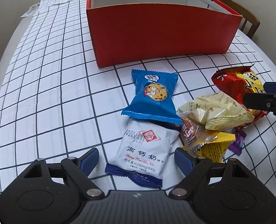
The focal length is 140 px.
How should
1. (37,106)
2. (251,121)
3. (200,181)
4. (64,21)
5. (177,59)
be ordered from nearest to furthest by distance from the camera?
1. (200,181)
2. (251,121)
3. (37,106)
4. (177,59)
5. (64,21)

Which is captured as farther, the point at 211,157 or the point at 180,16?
the point at 180,16

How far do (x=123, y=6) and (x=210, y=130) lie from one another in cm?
17.9

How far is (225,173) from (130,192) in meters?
0.057

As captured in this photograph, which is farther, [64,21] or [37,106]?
[64,21]

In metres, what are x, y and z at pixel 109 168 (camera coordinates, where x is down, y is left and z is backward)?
(0.063, 0.032, -0.150)

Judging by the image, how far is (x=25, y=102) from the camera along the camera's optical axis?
0.196m

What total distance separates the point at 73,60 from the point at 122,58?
9.8cm

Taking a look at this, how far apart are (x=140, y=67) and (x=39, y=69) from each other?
0.665ft

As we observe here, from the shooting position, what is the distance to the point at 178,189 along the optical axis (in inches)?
2.40

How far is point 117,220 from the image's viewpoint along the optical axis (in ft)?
0.139

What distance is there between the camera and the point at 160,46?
222 mm

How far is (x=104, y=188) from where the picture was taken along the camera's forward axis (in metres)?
0.144

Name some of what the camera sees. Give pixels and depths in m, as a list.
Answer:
- pale yellow packet [215,110]: 0.139 m
- white milk-biscuit packet [144,151]: 0.152 m
- blue cookie packet [152,94]: 0.165 m
- red cardboard box [164,36]: 0.204 m

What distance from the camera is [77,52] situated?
256 mm

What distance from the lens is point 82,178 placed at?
7.0cm

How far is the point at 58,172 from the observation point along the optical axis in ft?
0.275

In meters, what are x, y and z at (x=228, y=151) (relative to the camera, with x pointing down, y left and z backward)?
(0.054, -0.125, -0.167)
